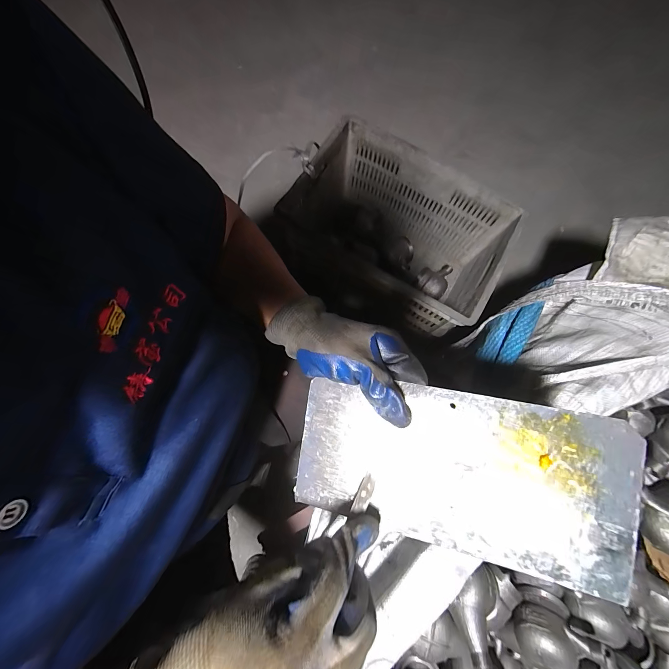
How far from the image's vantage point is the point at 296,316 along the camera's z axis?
241mm

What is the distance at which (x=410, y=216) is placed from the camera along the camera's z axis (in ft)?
2.633

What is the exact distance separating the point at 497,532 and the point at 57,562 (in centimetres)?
27.1

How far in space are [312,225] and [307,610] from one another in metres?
0.598

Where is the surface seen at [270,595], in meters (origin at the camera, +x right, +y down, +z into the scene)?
(-0.038, 0.155, 0.169)

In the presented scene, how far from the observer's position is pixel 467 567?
1.079ft

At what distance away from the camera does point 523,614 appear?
44.5 centimetres

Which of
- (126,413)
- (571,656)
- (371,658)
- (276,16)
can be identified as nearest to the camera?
(126,413)

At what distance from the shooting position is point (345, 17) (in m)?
0.915

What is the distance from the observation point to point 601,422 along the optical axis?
0.192 m

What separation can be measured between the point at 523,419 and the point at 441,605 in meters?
0.269

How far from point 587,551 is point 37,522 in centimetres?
31.8

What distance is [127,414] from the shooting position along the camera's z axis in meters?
0.151

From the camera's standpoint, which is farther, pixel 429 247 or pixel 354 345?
pixel 429 247

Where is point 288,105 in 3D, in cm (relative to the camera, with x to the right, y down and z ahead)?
(-14.9, -74.6, 92.9)

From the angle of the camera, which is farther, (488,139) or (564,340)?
(488,139)

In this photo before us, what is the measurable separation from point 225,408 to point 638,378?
46.6 centimetres

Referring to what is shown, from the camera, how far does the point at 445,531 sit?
0.709ft

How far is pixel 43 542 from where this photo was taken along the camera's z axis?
0.142 m

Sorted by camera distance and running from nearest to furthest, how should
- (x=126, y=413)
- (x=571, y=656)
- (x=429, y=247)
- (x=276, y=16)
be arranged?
(x=126, y=413) < (x=571, y=656) < (x=429, y=247) < (x=276, y=16)

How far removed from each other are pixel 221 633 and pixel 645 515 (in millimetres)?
603

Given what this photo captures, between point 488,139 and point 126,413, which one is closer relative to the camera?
point 126,413

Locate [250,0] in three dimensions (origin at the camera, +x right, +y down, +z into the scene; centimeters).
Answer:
(-35.7, -141.6, 120.6)
